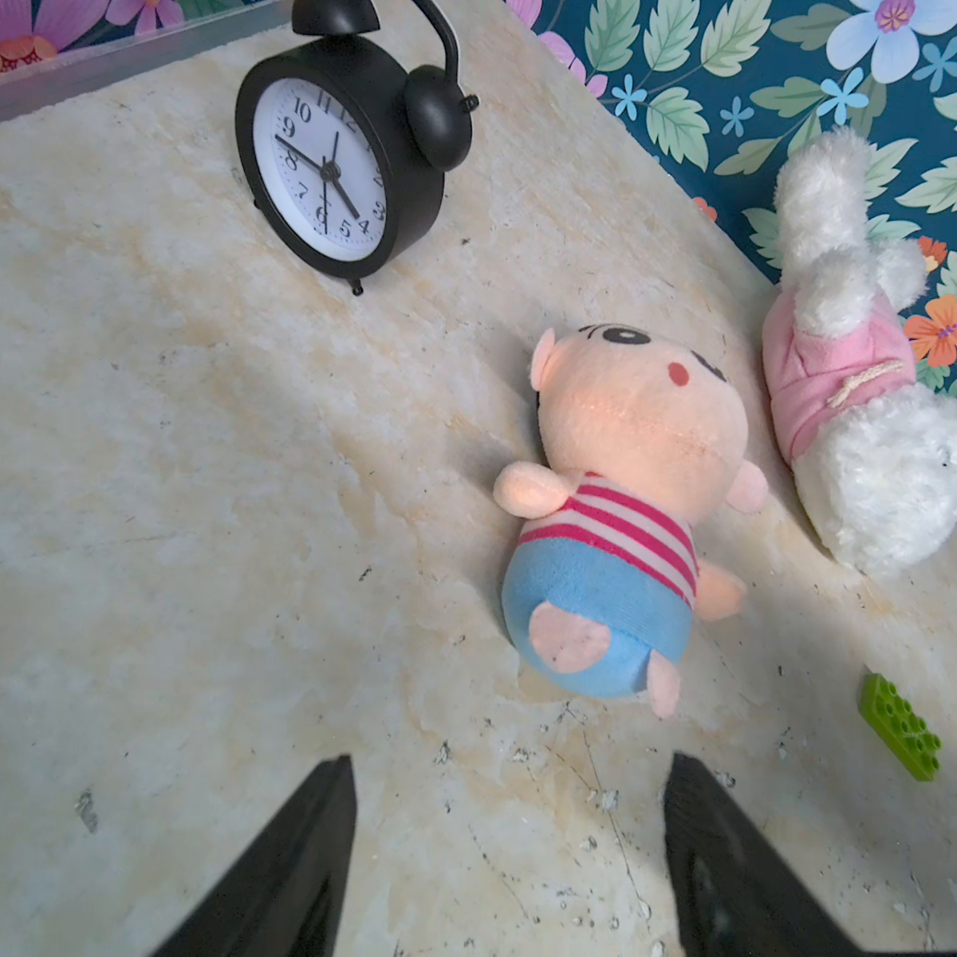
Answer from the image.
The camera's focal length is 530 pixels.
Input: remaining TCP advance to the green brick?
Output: I'd say 7.5 in.
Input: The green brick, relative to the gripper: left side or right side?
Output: The answer is right.
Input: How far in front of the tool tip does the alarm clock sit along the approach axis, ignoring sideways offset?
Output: 7.9 in from the fingertips.
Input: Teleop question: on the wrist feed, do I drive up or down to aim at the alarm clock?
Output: Up from the camera's view.
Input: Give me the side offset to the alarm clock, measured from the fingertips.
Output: It's 2.7 in to the left.
